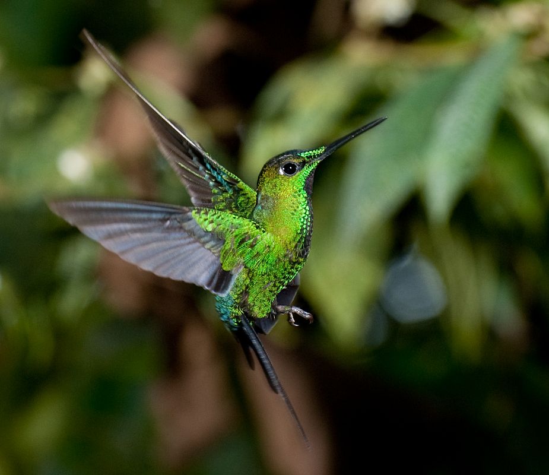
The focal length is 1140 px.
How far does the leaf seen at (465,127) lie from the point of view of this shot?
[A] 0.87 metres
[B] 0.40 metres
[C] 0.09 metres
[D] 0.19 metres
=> B
